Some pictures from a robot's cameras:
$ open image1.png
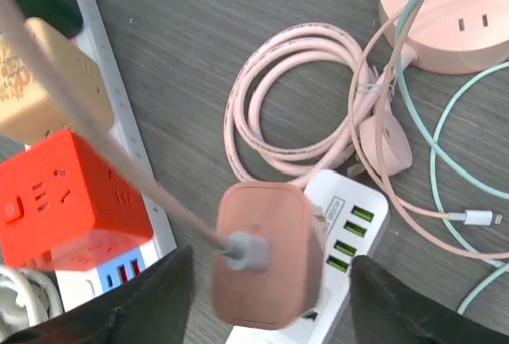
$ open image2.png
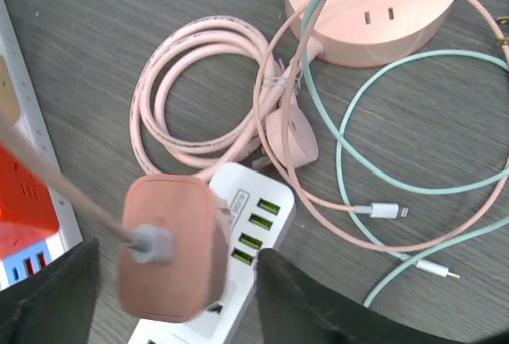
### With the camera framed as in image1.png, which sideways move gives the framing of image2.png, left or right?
right

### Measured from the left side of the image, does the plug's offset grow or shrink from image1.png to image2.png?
shrink

